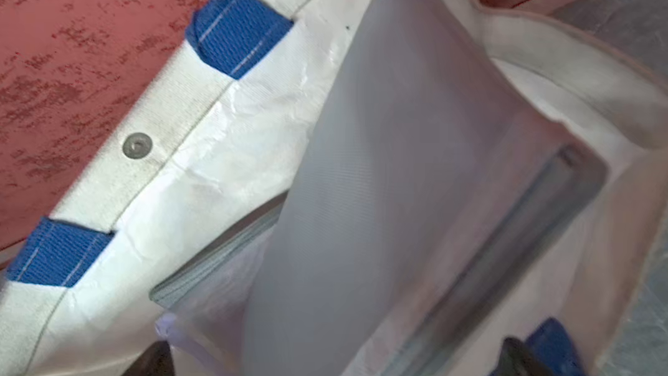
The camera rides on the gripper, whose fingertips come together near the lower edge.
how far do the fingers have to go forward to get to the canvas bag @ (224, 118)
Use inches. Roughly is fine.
5
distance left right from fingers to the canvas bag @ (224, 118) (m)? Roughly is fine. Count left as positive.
+0.05
